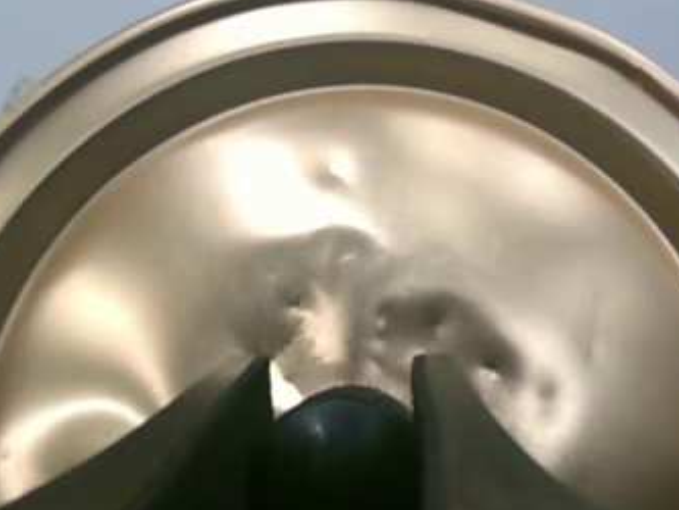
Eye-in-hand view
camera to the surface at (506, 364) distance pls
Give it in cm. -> 14.0 centimeters
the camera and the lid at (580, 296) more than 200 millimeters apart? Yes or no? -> No
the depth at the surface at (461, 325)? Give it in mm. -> 142 millimeters
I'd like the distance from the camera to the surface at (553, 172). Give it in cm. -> 14.3 centimeters
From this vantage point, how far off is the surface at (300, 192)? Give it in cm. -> 14.8 centimeters
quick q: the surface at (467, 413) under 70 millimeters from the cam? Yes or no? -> No
